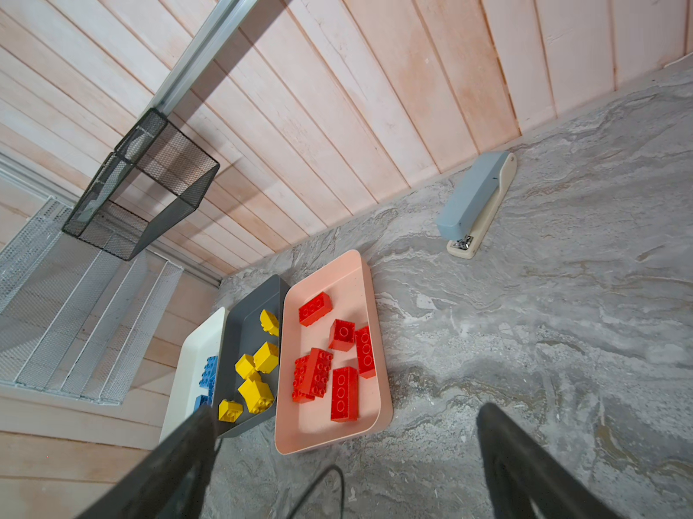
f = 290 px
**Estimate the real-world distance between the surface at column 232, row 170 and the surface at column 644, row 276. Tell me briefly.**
Best guess: 0.663 metres.

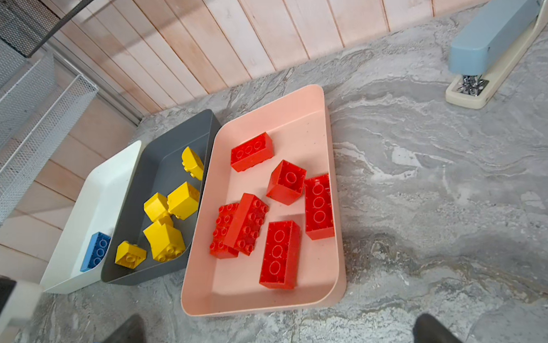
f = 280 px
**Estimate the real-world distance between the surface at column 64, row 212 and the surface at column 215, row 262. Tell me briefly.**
Best guess: 0.552 metres.

